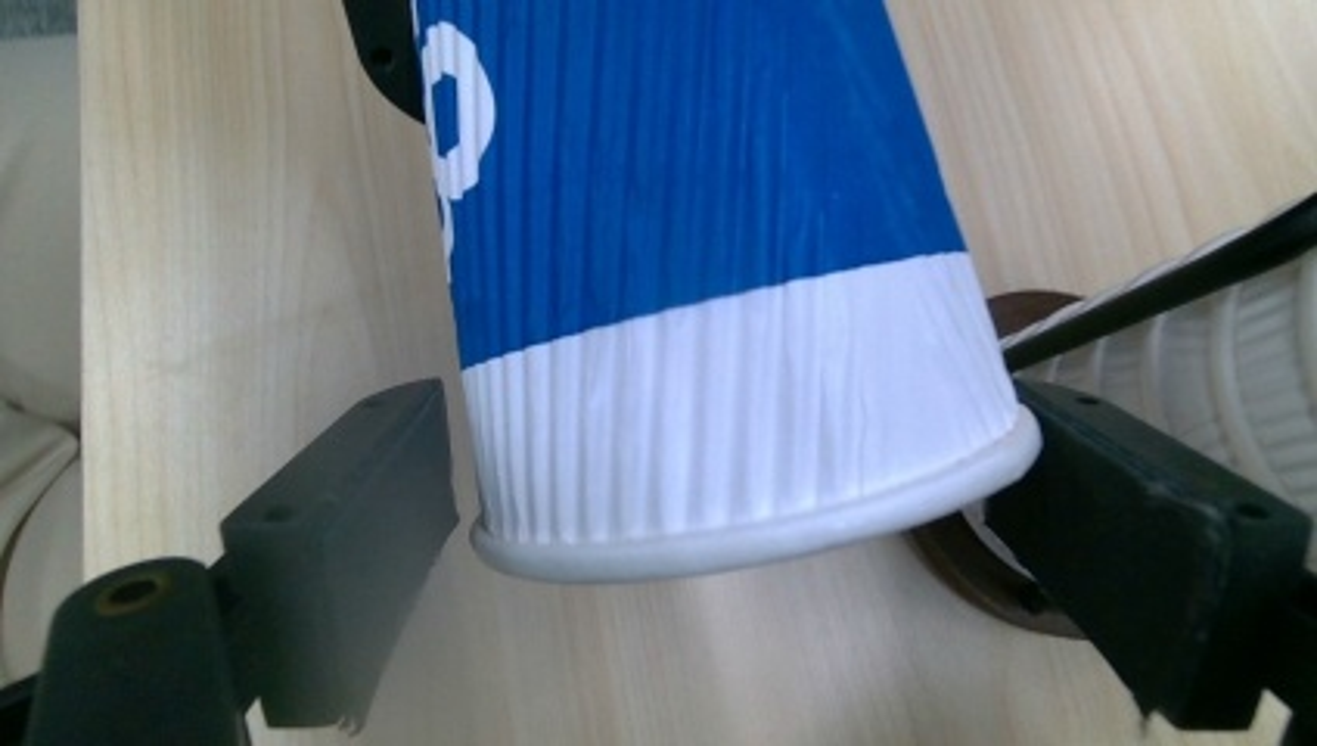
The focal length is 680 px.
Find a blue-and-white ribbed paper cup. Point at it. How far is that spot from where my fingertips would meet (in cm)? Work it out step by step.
Where the fingertips would meet: pixel (710, 423), depth ≈ 11.2 cm
Blue-and-white ribbed paper cup: pixel (743, 405), depth ≈ 6.7 cm
Forward = object depth − fingertip depth = 6.7 − 11.2 = -4.5 cm
Right of the fingertips ≈ 0.0 cm
Down from the fingertips ≈ -0.5 cm
Distance = √(forward² + right² + down²) = √((-4.5)² + 0.0² + (-0.5)²) = 4.5 cm
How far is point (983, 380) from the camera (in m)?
0.067
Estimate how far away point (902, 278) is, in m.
0.069
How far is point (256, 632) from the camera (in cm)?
6.7
